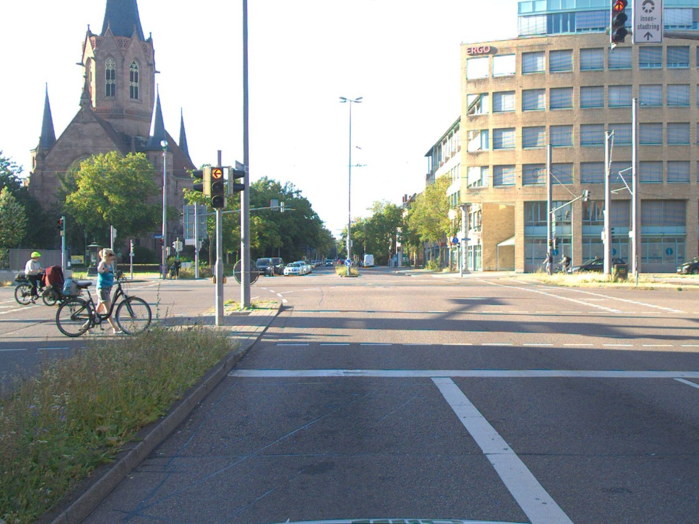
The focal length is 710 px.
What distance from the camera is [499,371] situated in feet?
30.5

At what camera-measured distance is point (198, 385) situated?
764cm

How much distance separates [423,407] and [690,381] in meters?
3.75

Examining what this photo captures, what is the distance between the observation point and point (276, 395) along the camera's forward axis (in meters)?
7.80

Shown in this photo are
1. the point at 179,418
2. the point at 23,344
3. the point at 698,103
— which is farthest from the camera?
the point at 698,103

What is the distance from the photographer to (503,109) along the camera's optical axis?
7021 cm

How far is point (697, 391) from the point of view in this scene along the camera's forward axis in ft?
26.2

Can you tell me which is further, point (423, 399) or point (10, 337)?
point (10, 337)

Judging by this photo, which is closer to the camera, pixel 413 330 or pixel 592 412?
pixel 592 412

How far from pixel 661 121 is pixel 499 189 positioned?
16.5 metres

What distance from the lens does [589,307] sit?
62.9 feet

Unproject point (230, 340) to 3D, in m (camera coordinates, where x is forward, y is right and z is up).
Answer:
(11.48, -1.92, -1.22)

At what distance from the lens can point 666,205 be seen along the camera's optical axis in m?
67.7

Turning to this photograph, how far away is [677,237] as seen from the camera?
6782 cm

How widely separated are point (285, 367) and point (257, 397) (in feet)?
6.73

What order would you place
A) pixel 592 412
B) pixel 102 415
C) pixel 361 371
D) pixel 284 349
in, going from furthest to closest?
pixel 284 349
pixel 361 371
pixel 592 412
pixel 102 415

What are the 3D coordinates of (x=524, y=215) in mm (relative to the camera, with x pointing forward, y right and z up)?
(69993, 17447, 4490)

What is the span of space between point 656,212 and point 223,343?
65762 mm

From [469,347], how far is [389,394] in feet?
13.1

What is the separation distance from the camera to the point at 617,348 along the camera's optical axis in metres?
11.5

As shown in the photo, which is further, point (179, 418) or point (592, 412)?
point (592, 412)

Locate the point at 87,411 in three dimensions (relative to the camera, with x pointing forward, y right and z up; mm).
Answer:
(5583, -2050, -1110)

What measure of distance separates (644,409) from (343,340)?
6229 mm
